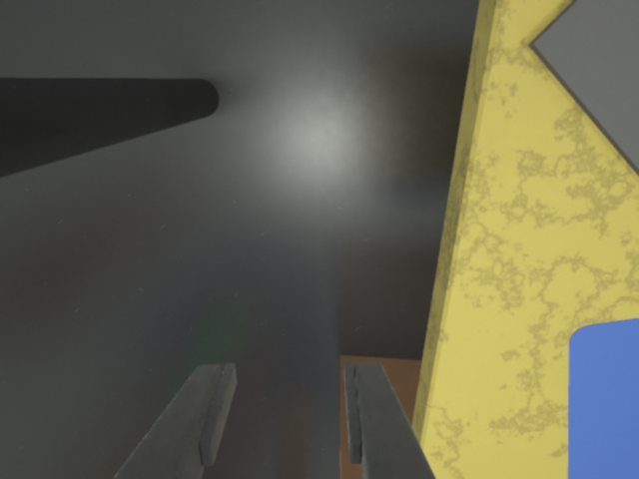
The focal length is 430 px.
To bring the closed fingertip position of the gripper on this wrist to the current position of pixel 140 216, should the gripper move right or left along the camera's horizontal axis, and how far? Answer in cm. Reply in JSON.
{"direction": "left", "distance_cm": 46.8}

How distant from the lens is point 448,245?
23.3 centimetres

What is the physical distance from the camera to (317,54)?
0.980m

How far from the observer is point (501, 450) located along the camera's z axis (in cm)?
26.7

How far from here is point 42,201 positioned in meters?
1.131

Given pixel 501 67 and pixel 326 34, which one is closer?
pixel 501 67

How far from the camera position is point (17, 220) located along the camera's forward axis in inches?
45.38

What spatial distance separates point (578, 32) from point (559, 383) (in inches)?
7.34

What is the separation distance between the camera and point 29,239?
117.1cm

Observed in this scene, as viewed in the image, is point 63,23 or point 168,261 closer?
point 63,23

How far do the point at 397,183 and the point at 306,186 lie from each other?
23.2 centimetres

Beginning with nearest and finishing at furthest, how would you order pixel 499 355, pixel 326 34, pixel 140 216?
pixel 499 355 → pixel 326 34 → pixel 140 216

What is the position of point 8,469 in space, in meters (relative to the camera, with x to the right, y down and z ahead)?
(-1.080, 0.799, 1.484)

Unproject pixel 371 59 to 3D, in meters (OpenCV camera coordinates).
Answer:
(0.120, -0.413, 0.979)

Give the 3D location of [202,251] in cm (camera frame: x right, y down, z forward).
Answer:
(-32.0, 3.4, 116.5)

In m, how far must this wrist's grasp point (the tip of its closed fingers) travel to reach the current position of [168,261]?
1.144

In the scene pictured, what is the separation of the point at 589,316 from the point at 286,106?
89.8 centimetres

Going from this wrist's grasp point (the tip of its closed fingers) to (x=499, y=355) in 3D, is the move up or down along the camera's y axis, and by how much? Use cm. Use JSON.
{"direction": "down", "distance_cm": 3.1}

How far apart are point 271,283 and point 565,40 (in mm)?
1060

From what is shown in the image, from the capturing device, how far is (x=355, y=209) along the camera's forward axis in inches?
43.53

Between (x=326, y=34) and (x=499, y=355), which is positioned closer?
(x=499, y=355)

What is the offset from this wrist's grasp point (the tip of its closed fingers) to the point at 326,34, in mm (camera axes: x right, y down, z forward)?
(25, -498, 852)

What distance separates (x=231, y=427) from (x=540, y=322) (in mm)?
1339

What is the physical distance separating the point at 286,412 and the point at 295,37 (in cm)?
107.6

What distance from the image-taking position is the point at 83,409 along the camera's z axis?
4.516 ft

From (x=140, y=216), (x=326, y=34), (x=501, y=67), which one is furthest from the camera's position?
(x=140, y=216)

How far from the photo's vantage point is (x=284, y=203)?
1107 mm
